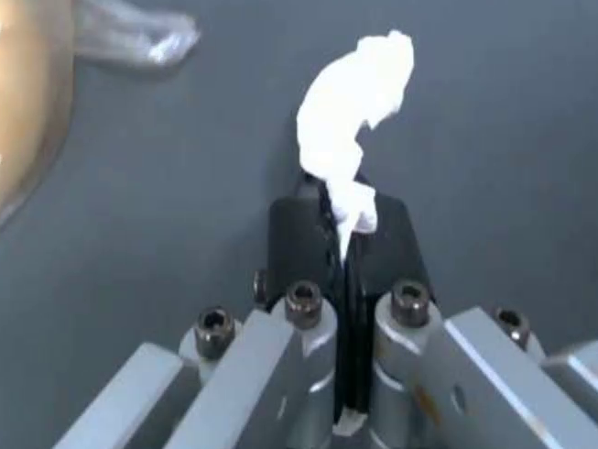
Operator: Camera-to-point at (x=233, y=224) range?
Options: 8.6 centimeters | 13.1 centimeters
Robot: 13.1 centimeters
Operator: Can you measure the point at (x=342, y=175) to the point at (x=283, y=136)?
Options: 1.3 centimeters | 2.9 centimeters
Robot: 2.9 centimeters
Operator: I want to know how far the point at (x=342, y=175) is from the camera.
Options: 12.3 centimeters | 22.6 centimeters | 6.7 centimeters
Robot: 12.3 centimeters
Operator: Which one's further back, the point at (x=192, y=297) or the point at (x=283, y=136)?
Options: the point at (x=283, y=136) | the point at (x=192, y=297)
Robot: the point at (x=283, y=136)
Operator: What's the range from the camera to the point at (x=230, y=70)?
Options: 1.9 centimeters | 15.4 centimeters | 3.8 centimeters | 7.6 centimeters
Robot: 15.4 centimeters
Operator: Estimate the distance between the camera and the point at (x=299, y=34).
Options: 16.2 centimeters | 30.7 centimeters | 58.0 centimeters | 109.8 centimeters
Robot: 16.2 centimeters
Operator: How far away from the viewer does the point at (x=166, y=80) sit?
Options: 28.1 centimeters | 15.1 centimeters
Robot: 15.1 centimeters
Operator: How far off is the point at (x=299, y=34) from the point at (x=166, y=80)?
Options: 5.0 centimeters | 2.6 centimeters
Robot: 5.0 centimeters
